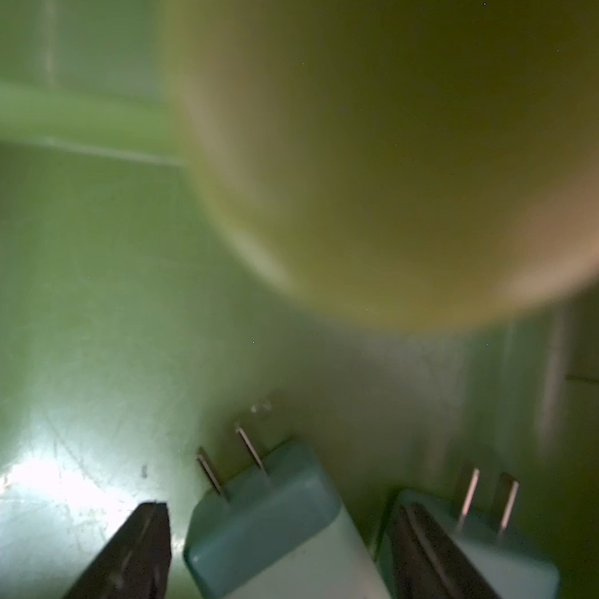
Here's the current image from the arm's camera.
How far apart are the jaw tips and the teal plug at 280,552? About 0.8 cm.
